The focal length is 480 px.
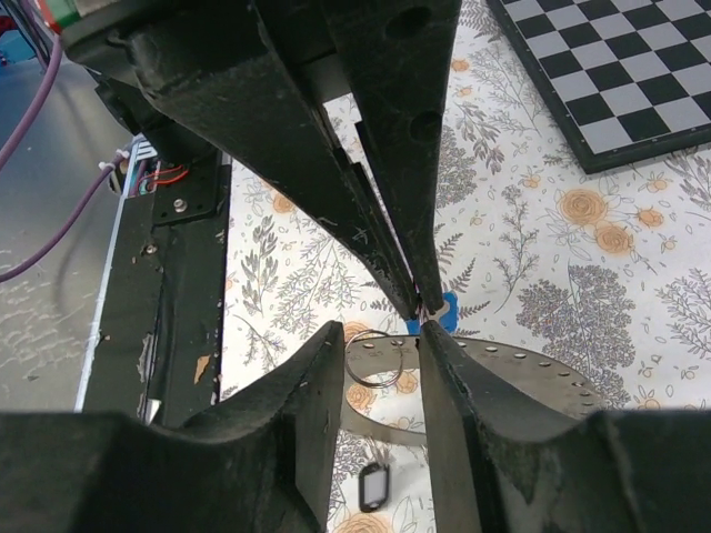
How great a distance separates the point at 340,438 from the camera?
36.2 cm

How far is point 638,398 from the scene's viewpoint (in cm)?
32.8

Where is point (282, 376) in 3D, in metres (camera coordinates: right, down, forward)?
(-0.015, 0.022, 0.098)

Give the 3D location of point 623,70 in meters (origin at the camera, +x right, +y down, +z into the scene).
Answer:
(0.266, -0.195, 0.460)

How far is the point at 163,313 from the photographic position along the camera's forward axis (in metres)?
0.455

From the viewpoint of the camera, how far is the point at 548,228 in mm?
413

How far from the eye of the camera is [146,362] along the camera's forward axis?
43.1 cm

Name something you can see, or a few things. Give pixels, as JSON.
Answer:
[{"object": "blue-tagged key", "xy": [441, 313]}, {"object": "small ring", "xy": [377, 385]}]

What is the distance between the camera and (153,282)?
475mm

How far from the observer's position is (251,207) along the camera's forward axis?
0.502 m

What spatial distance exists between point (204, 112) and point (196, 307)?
39.4cm

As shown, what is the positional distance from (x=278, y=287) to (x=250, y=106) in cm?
36.7

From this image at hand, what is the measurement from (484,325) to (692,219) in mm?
200

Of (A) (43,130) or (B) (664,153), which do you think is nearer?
(B) (664,153)

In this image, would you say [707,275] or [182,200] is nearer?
[707,275]

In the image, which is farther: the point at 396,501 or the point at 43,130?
the point at 43,130

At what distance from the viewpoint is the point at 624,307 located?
363 mm

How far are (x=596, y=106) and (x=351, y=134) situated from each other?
9.70 inches
